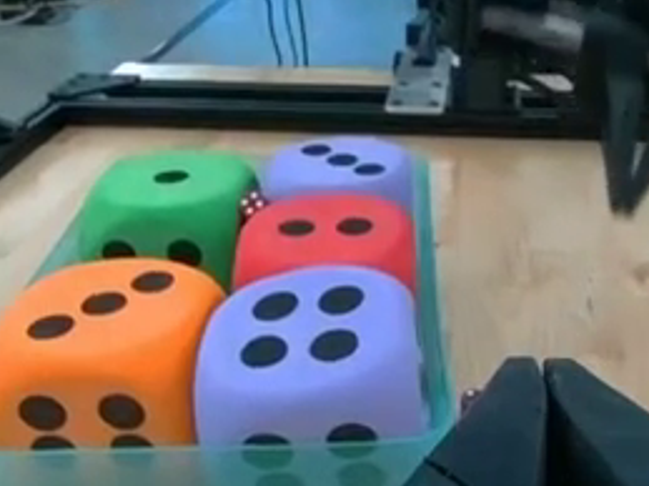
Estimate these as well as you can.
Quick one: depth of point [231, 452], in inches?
approximately 10.9 inches
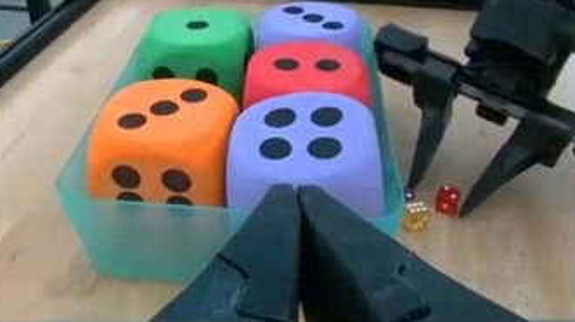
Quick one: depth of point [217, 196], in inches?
approximately 12.3 inches
